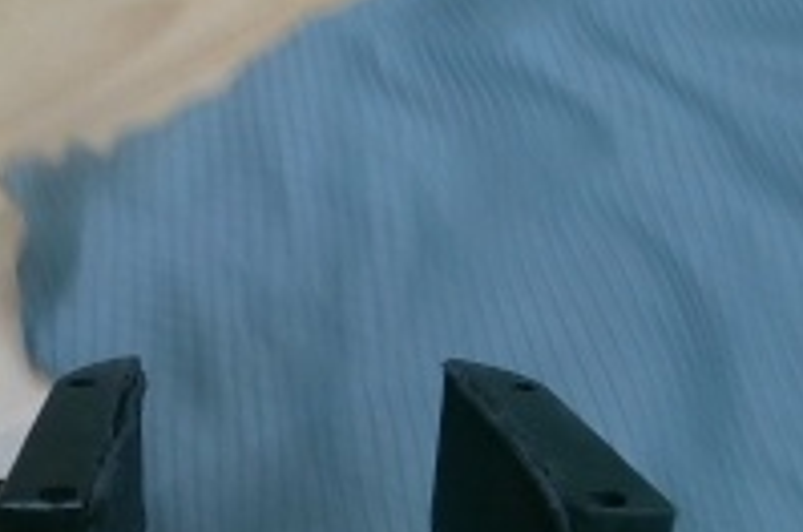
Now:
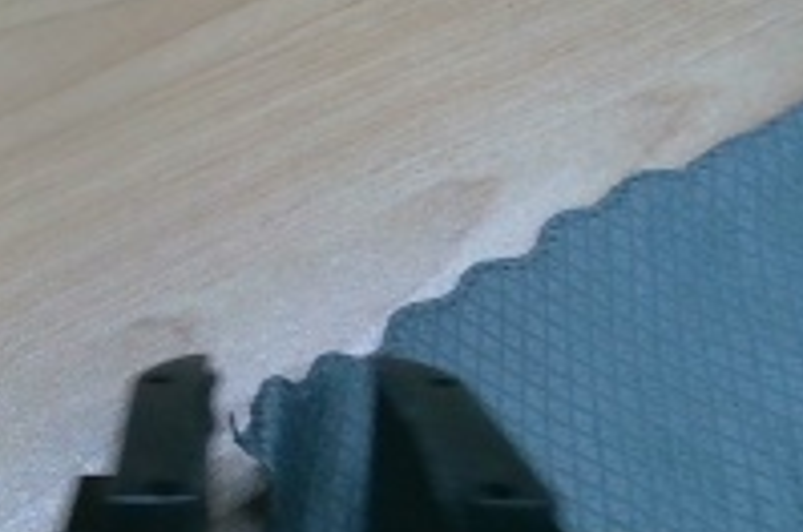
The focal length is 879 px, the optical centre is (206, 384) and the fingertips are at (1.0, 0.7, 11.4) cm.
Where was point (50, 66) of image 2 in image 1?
out of view
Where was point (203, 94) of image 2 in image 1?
out of view
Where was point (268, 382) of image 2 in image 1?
[22, 160]
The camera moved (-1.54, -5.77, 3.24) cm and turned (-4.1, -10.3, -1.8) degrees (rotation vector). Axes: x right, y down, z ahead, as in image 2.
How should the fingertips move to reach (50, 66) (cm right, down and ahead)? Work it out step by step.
In image 1: out of view, so can't triangulate
Depth ≈ 14.8 cm
Right of the camera = (x − centre x) × depth / focal length = (50 − 206) × 14.8 / 879 = -2.6 cm
Down from the camera = (y − centre y) × depth / focal length = (66 − 384) × 14.8 / 879 = -5.4 cm
From the fingertips = (right, down, depth) − fingertips = (-2.6, -5.4, 14.8) − (1.0, 0.7, 11.4) = (-3.6, -6.1, 3.4) cm
Between the fingers? no
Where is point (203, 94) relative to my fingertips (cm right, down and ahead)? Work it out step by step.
In image 1: out of view, so can't triangulate
Depth ≈ 14.3 cm
Right of the camera = (x − centre x) × depth / focal length = (203 − 206) × 14.3 / 879 = 0.0 cm
Down from the camera = (y − centre y) × depth / focal length = (94 − 384) × 14.3 / 879 = -4.7 cm
From the fingertips = (right, down, depth) − fingertips = (0.0, -4.7, 14.3) − (1.0, 0.7, 11.4) = (-1.0, -5.4, 2.9) cm
Between the fingers? no
